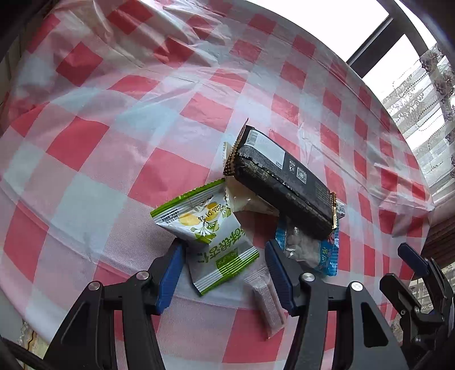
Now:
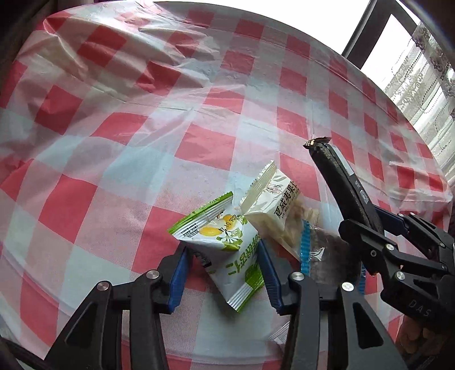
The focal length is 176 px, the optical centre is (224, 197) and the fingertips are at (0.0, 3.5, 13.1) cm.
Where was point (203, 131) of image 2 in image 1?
[206, 100]
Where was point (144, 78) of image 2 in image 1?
[160, 50]
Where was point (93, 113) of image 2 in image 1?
[110, 73]
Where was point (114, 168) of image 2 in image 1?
[126, 115]
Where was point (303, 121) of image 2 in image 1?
[296, 109]
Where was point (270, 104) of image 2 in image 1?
[268, 90]
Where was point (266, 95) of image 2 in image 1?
[266, 82]
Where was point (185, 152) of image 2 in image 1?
[189, 113]
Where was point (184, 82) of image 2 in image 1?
[195, 60]
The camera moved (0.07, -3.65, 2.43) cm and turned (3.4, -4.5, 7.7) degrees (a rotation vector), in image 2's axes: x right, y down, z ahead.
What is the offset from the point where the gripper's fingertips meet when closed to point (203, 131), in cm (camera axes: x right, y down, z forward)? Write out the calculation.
In image 1: (206, 100)
Lens distortion: too large to triangulate
Estimated depth ≈ 19.0 cm
Right of the camera ≈ -2.4 cm
Down from the camera ≈ -7.4 cm
From the fingertips = (right, down, depth) - fingertips = (-2.4, -7.4, 19.0) - (0.0, 3.5, 13.1) = (-2.4, -10.9, 5.9) cm
Between the fingers? no
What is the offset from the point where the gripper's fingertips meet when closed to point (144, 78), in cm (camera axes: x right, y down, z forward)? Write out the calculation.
In image 1: (160, 50)
Lens distortion: too large to triangulate
Estimated depth ≈ 19.6 cm
Right of the camera ≈ -11.9 cm
Down from the camera ≈ -17.4 cm
From the fingertips = (right, down, depth) - fingertips = (-11.9, -17.4, 19.6) - (0.0, 3.5, 13.1) = (-11.9, -20.9, 6.5) cm
Between the fingers? no
